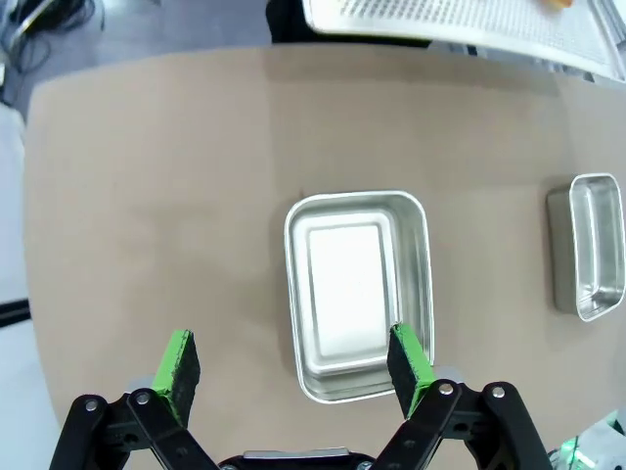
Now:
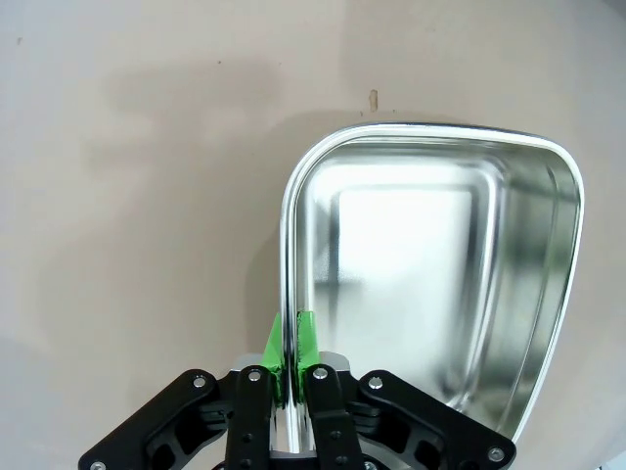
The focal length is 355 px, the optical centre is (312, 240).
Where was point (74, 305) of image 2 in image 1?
[163, 324]
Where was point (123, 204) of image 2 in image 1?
[190, 264]
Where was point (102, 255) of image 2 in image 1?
[180, 292]
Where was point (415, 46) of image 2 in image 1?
[315, 163]
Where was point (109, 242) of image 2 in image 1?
[183, 285]
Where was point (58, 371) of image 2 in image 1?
[149, 373]
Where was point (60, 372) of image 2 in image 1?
[150, 374]
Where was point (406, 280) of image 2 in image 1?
[336, 278]
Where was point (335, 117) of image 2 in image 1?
[284, 207]
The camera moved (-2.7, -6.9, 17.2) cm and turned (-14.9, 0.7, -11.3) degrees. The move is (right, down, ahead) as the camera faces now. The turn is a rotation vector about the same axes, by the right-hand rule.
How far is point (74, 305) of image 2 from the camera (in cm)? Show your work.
In image 1: (163, 324)
Lens distortion: too large to triangulate
Estimated depth ≈ 16.7 cm
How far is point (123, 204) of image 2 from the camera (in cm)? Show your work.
In image 1: (190, 264)
Lens distortion: too large to triangulate
Estimated depth ≈ 15.6 cm
